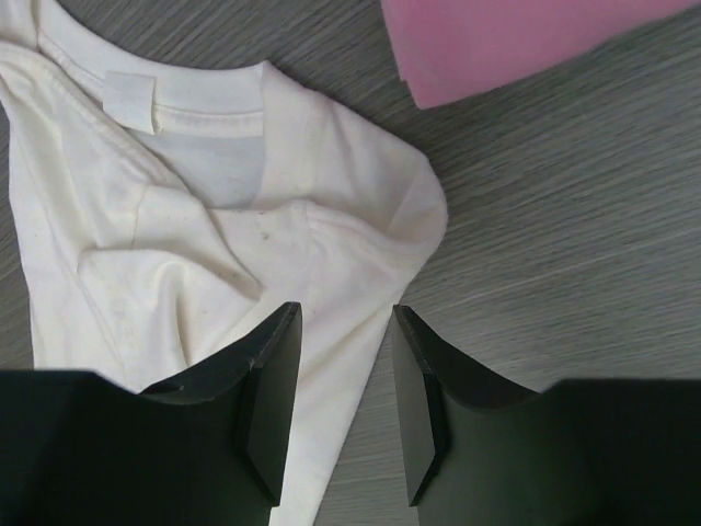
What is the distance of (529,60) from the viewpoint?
0.383 ft

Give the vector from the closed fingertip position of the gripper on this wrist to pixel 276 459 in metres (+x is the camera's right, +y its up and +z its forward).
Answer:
(-0.016, -0.031, -0.044)

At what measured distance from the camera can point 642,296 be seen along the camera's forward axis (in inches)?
6.49

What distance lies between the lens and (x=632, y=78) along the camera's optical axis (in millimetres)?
144

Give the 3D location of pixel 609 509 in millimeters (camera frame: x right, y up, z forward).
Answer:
(19, -18, 31)

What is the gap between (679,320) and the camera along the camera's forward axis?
0.163 meters

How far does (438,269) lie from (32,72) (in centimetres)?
23.3

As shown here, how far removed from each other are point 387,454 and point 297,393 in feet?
0.198

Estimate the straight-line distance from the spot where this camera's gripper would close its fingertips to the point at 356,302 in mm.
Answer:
53

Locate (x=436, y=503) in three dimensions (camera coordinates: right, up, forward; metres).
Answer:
(0.016, -0.045, 0.079)

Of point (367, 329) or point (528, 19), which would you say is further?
point (367, 329)

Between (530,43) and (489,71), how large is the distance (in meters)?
0.012

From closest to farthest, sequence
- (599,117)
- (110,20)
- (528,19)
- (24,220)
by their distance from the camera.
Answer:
(528,19)
(599,117)
(110,20)
(24,220)

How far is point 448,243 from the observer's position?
0.185 meters

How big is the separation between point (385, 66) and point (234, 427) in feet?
0.490

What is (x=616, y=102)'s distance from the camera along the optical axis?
0.483 feet

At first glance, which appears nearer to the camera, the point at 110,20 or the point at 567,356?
the point at 567,356

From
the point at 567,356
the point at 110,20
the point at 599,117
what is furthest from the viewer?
the point at 110,20

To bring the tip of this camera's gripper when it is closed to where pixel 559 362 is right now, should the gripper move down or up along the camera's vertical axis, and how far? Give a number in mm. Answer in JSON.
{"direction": "down", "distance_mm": 25}

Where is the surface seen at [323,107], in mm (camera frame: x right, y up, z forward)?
(-12, 64, 178)

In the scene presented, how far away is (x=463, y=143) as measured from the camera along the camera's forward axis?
0.169 metres

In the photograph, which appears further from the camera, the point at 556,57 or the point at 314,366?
the point at 314,366

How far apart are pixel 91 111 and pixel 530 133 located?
213 millimetres

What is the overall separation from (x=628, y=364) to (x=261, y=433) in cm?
15.9

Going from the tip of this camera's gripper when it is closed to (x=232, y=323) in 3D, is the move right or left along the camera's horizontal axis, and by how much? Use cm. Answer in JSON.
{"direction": "left", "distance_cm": 6.3}

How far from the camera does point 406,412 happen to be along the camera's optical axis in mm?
107

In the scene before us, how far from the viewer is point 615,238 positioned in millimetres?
161
